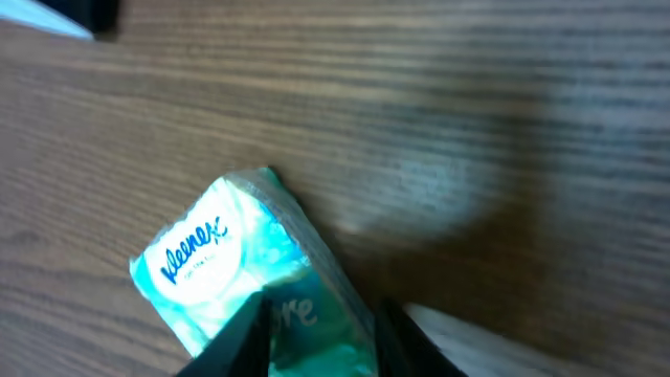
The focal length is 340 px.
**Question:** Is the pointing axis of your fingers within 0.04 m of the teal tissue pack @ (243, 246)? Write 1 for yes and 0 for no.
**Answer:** 1

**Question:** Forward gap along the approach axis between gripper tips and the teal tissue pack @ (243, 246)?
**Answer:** Around 0.006 m forward.

